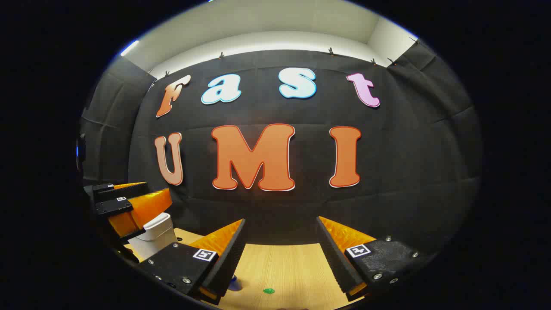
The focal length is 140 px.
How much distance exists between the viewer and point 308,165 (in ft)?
1.795

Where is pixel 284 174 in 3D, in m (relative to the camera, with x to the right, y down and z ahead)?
(0.035, 0.072, 0.549)

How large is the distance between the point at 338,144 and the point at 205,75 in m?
0.887

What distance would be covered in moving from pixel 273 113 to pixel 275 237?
654 mm

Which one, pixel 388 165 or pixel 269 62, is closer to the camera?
pixel 388 165

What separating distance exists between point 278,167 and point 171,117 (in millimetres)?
708

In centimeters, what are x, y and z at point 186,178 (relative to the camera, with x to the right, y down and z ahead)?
(-45.3, 11.0, 58.5)

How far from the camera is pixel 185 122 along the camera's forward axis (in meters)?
0.596

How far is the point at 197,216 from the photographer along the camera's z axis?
58.5cm

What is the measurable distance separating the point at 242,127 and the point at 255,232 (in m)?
0.556

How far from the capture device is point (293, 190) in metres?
0.550

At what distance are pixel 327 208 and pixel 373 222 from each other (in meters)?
0.329

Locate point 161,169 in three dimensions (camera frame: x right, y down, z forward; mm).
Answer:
(-661, 69, 588)

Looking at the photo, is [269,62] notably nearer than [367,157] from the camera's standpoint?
No

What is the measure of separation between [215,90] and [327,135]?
25.19 inches

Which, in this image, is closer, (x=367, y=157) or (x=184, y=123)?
(x=367, y=157)

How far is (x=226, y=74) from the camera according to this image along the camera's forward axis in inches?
24.02

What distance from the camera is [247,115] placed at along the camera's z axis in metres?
0.574

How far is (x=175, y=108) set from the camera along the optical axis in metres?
0.609

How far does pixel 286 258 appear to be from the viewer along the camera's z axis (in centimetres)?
46.4

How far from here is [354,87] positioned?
0.544m
